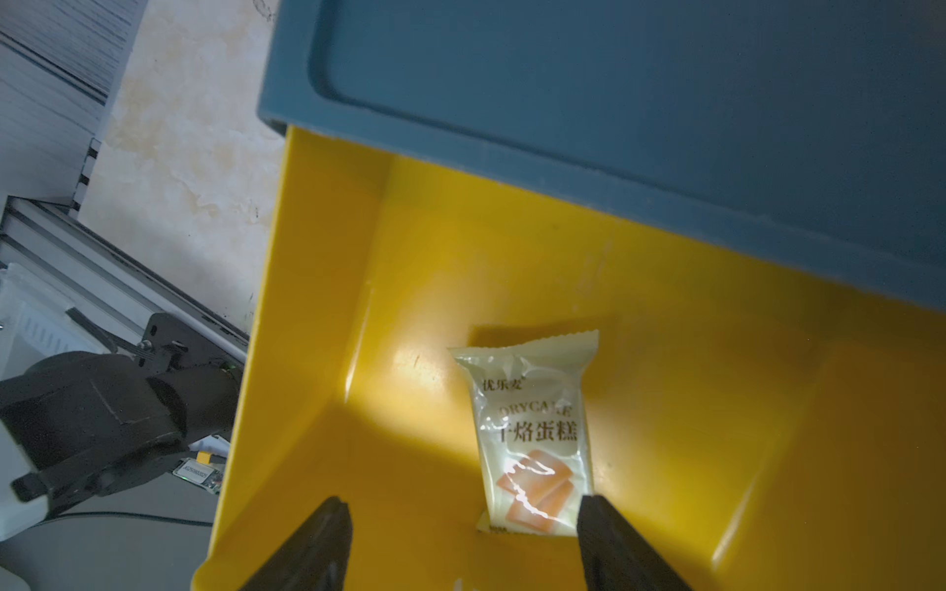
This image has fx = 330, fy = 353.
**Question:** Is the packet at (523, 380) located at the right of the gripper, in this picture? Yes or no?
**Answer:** yes

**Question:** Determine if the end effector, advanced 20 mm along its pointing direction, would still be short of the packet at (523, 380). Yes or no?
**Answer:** yes

